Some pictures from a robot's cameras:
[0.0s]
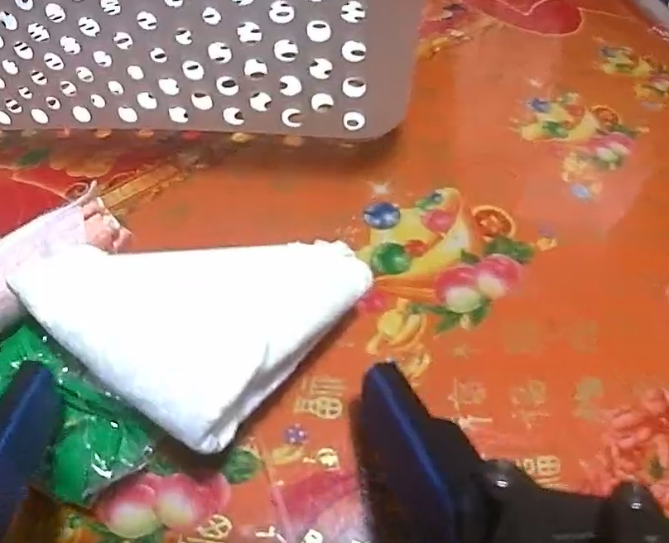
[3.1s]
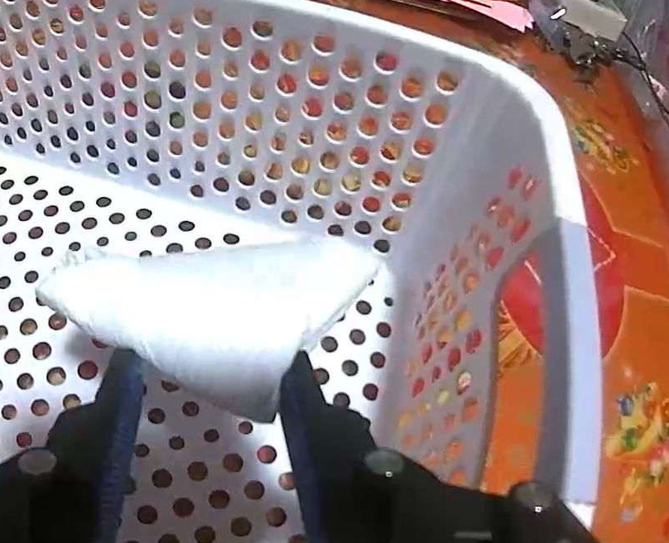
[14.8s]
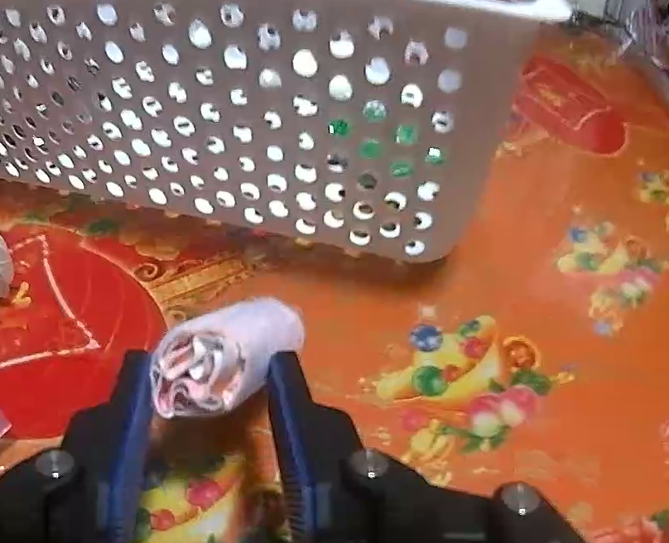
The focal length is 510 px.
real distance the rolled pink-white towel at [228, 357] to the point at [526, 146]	10.6 in.
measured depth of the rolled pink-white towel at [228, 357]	4.7 in.
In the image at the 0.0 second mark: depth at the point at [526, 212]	7.3 in.
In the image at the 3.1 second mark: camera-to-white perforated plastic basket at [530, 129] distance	6.0 in.
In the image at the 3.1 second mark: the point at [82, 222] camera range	8.8 in.
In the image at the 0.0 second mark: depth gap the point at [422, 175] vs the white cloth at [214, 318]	3.5 in.
